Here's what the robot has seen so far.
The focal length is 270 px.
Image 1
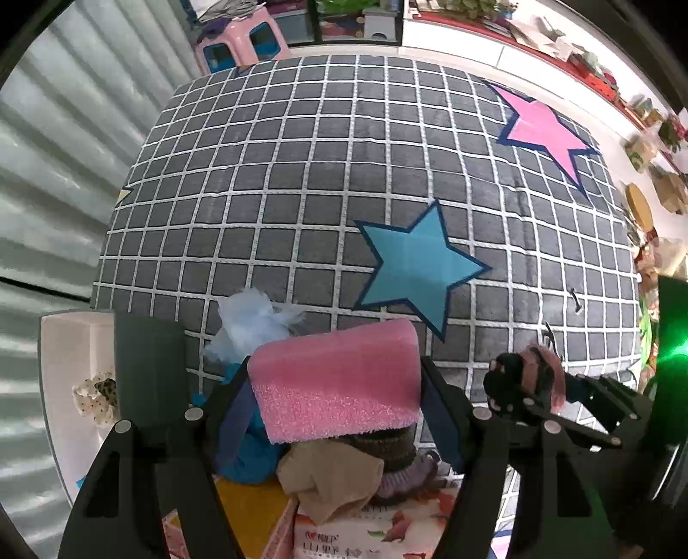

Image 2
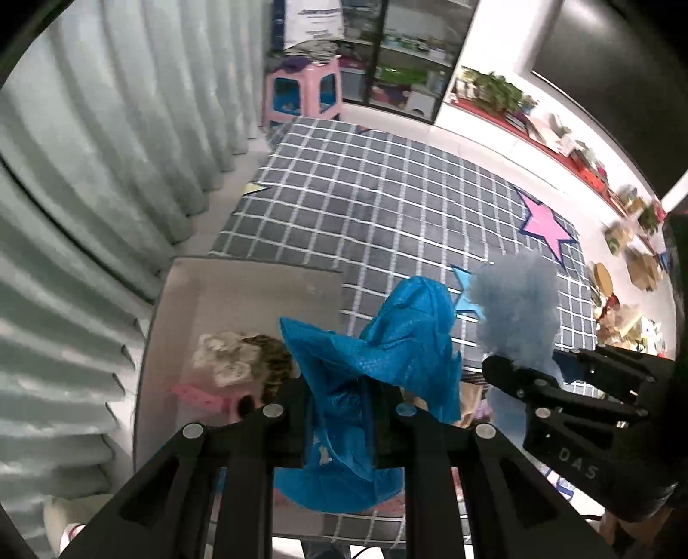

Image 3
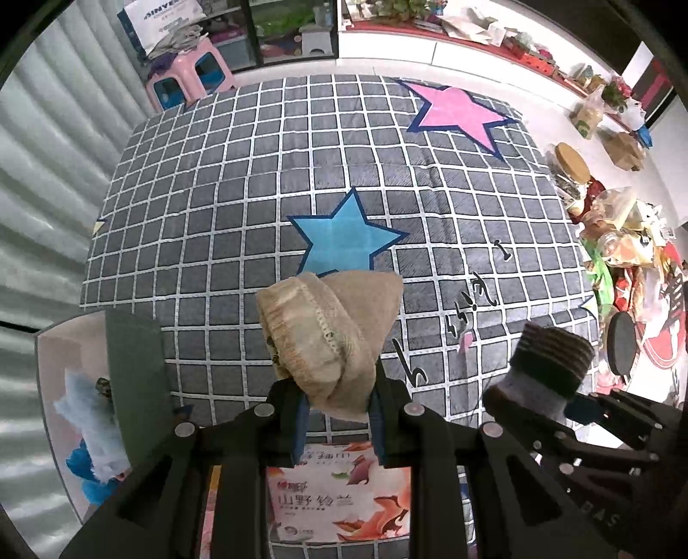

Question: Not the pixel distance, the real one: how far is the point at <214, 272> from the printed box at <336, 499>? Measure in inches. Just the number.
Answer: 10.4

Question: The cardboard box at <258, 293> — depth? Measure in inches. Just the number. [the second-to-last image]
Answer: 13.4

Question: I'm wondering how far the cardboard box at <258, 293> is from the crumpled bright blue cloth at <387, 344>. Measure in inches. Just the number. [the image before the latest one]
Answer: 11.2

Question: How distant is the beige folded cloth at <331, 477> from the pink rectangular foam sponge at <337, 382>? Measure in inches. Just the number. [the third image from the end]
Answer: 4.7

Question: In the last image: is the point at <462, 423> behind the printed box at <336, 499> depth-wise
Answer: yes

